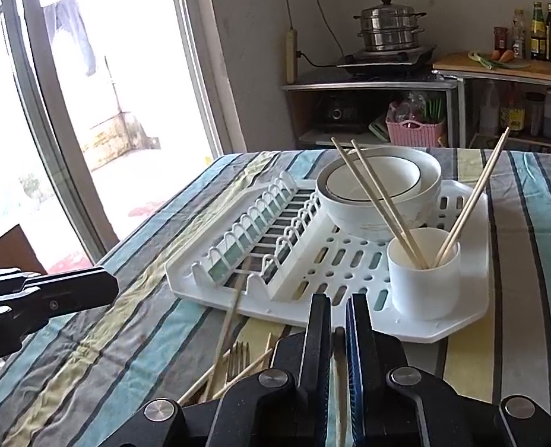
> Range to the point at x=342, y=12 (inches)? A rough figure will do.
63
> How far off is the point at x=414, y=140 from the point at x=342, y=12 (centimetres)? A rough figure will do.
83
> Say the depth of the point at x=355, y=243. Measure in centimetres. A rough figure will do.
45
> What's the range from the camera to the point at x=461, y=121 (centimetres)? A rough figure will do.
115
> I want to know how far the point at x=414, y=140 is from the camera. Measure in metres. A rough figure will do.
1.29
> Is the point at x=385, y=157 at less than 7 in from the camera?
no
